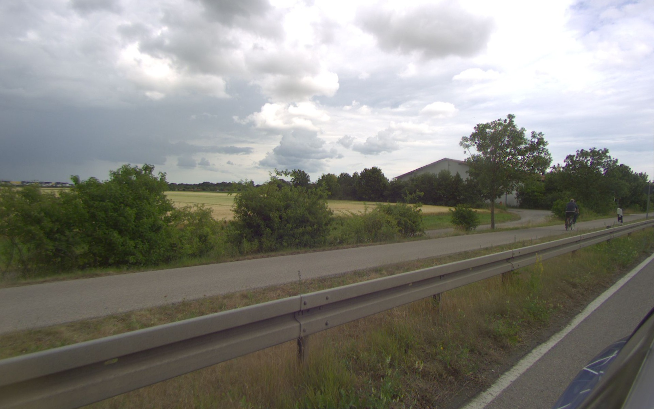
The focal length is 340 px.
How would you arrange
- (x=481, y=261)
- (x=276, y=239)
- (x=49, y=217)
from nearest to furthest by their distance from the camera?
(x=49, y=217), (x=481, y=261), (x=276, y=239)

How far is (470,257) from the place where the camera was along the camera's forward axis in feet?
31.5

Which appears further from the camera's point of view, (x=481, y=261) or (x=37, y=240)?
(x=481, y=261)

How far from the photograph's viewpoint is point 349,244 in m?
11.4

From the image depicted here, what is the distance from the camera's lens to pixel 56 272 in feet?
23.6

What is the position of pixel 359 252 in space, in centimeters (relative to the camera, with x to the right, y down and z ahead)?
(106, 144, 971)

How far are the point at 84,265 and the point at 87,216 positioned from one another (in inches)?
45.1

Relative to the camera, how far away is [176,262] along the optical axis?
26.7ft

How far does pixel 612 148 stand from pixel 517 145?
3584 cm

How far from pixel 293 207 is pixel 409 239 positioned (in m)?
5.28

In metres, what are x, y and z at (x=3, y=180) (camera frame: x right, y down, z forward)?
(-6.86, -0.43, 7.28)

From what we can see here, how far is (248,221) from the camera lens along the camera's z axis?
1093cm

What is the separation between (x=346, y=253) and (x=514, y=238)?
8.61 meters

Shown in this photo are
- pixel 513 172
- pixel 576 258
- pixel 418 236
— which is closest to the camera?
pixel 576 258

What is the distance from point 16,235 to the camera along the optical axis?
22.4ft

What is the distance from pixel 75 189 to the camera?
27.0 feet

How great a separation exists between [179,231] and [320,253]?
12.6ft

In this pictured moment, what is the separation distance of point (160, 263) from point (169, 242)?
635mm

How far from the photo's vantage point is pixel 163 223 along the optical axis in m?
8.08

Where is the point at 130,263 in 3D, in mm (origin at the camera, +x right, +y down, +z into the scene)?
(-4431, 1399, 7820)

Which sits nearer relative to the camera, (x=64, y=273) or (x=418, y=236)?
(x=64, y=273)

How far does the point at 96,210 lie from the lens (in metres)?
7.55

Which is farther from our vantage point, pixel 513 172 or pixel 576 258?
pixel 513 172
